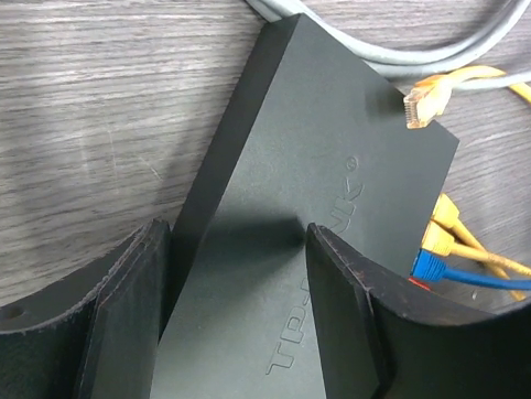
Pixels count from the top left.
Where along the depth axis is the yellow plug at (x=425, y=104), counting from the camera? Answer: 16 cm
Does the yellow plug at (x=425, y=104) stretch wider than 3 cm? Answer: no
